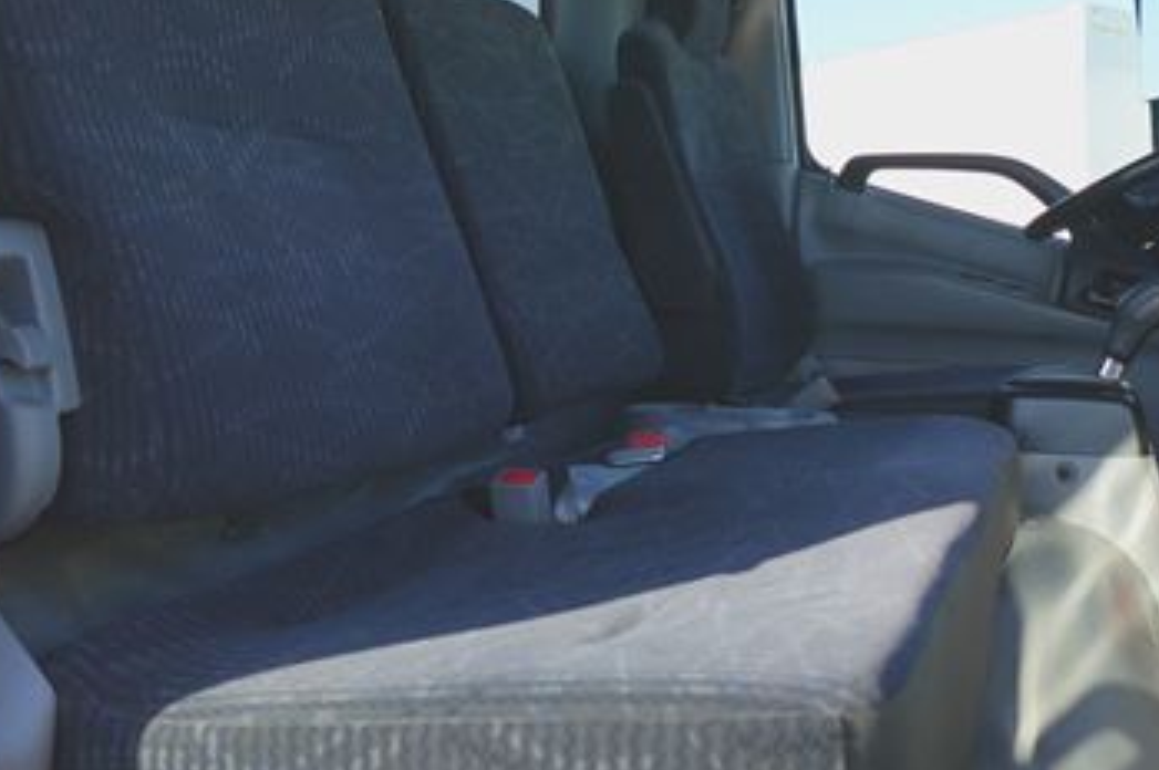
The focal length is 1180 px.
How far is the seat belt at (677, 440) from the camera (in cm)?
131.9
